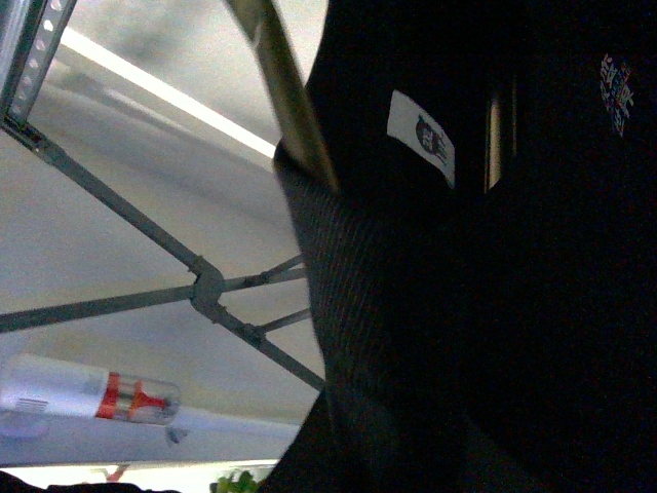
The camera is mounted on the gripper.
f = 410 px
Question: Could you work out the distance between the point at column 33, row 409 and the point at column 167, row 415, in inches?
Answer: It's about 9.8in.

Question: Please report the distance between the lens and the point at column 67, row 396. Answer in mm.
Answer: The depth is 754mm.

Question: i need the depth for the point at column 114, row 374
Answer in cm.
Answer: Somewhere near 82.2cm.

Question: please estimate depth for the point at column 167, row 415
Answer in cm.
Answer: 88.1cm or so.

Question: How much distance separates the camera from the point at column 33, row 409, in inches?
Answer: Around 28.8in.

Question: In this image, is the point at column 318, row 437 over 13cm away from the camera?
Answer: no

